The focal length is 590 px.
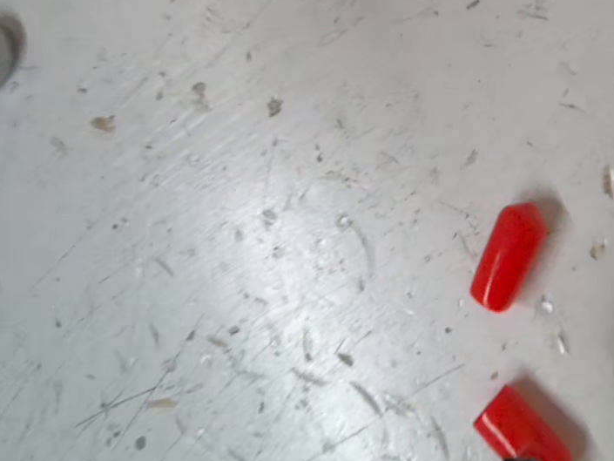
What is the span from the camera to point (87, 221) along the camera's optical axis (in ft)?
0.616

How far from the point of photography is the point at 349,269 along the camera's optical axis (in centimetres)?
15.2

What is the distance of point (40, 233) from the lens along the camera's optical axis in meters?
0.195

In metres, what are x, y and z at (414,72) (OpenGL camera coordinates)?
(0.027, 0.037, -0.142)

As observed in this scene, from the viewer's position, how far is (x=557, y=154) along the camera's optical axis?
127mm

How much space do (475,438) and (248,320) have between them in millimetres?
65

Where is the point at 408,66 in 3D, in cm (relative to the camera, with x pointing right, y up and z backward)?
(2.6, 3.8, -14.3)

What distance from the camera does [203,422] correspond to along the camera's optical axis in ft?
0.566

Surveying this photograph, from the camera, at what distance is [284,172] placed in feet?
0.523

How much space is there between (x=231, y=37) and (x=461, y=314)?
0.092m

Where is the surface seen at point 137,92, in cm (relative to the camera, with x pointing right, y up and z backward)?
(-4.3, 3.6, -18.0)

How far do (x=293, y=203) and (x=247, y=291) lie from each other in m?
0.025

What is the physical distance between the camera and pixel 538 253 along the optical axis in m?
0.129

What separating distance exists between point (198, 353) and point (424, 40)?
0.097 meters

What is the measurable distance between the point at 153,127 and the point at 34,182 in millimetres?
41

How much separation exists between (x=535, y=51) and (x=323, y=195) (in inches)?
2.48

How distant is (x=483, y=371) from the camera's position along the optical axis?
137 mm

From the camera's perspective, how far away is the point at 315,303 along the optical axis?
0.156 m
